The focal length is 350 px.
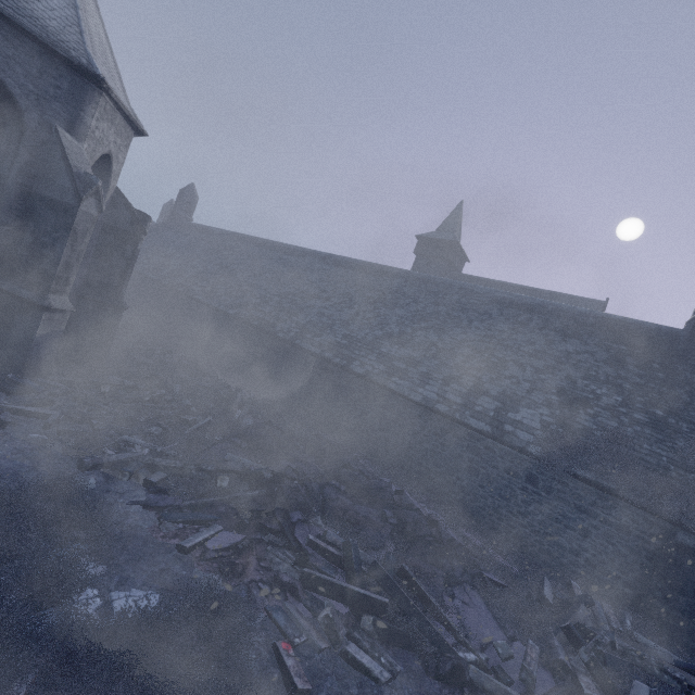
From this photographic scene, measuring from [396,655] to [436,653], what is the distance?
0.63 metres

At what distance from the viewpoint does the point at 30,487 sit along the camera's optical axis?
5.13 metres

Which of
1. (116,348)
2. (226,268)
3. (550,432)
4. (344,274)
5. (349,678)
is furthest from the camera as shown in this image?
(226,268)

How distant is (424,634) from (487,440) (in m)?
6.72

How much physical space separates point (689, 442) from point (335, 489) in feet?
33.4

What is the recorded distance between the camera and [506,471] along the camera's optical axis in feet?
34.8

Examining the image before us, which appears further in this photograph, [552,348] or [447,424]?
[552,348]

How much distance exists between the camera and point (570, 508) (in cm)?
961

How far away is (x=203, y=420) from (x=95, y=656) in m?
6.67

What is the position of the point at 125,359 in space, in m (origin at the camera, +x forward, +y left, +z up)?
(13.52, 8.64, -0.49)

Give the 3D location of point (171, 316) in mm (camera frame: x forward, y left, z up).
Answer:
(22609, 11481, 2014)

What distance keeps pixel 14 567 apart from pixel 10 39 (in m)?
9.60

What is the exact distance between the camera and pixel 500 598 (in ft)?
23.4

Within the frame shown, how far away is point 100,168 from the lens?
9.88 meters

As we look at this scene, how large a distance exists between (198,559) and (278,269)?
807 inches

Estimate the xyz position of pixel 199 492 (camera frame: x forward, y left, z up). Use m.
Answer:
(6.96, 2.97, -2.90)

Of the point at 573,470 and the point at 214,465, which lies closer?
the point at 214,465

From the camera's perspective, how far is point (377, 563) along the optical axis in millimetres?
5949

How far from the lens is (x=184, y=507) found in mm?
6387

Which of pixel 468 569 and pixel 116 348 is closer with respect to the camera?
pixel 468 569

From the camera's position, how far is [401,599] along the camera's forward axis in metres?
5.66

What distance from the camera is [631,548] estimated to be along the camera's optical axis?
8805mm

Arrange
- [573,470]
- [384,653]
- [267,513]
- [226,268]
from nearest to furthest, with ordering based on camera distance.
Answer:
1. [384,653]
2. [267,513]
3. [573,470]
4. [226,268]
